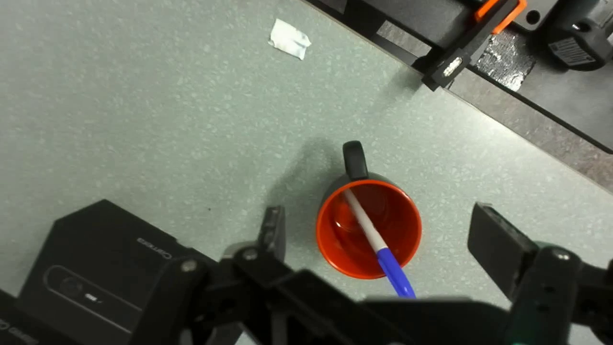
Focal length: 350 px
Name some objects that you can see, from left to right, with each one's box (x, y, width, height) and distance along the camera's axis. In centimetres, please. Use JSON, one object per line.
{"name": "black camera box", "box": [16, 200, 186, 145], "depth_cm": 33.3}
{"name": "crumpled white paper", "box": [269, 19, 42, 41], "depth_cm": 35.6}
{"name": "orange and black mug", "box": [316, 141, 106, 138], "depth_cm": 35.9}
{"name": "blue and white marker", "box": [343, 189, 73, 110], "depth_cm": 29.7}
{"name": "black and orange clamp", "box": [413, 0, 114, 91], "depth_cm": 31.0}

